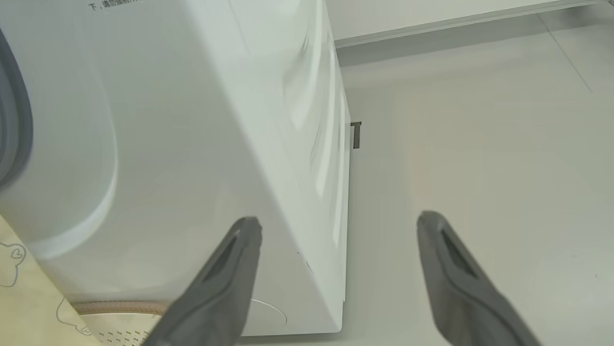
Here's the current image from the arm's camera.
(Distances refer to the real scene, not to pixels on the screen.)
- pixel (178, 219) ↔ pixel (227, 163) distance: 0.085 m.
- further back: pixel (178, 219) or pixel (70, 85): Pixel (178, 219).
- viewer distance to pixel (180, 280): 0.406 m.
